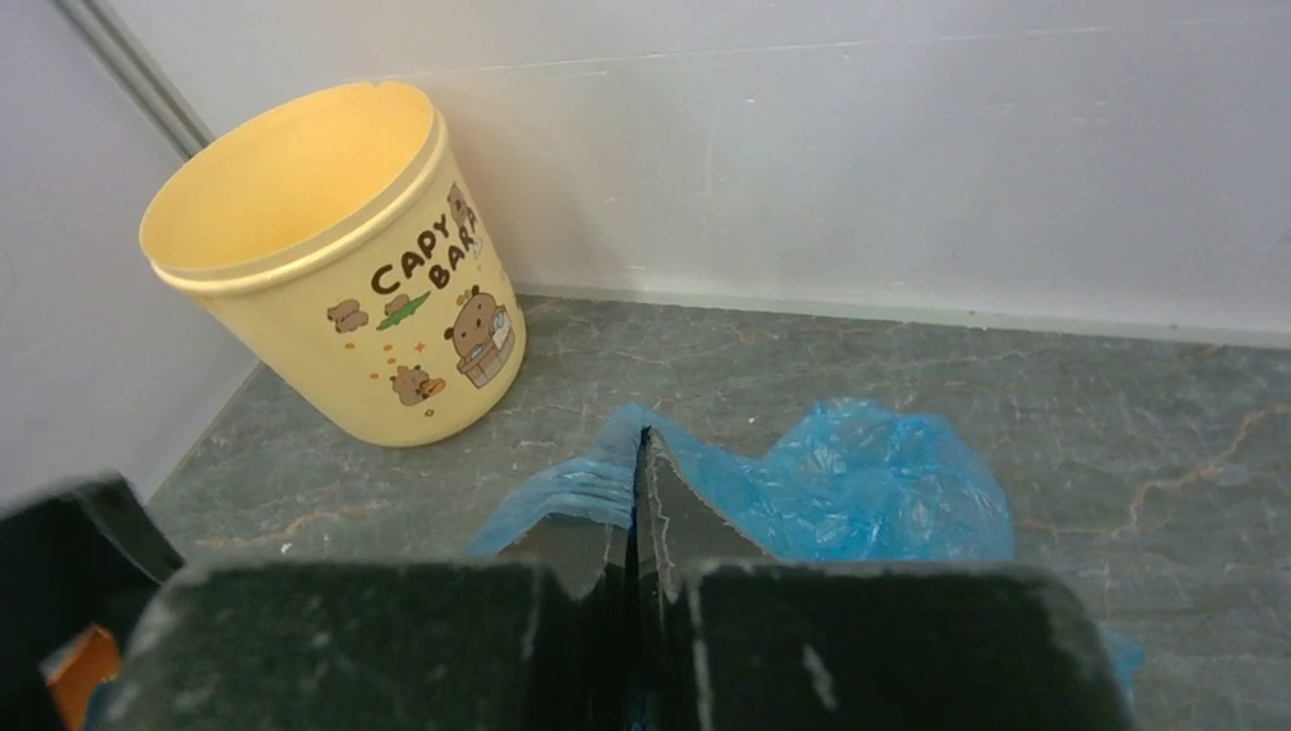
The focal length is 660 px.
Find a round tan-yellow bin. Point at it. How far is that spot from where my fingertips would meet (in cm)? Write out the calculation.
Where the fingertips would meet: at (635, 442), depth ≈ 15.0 cm
Round tan-yellow bin: at (325, 174), depth ≈ 58.7 cm
Forward = object depth − fingertip depth = 58.7 − 15.0 = 43.7 cm
Right of the fingertips ≈ -28.3 cm
Down from the fingertips ≈ -19.0 cm
Total distance = √(forward² + right² + down²) = √(43.7² + (-28.3)² + (-19.0)²) = 55.4 cm
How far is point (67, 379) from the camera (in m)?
0.633
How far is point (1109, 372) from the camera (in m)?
0.506
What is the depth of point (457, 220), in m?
0.504
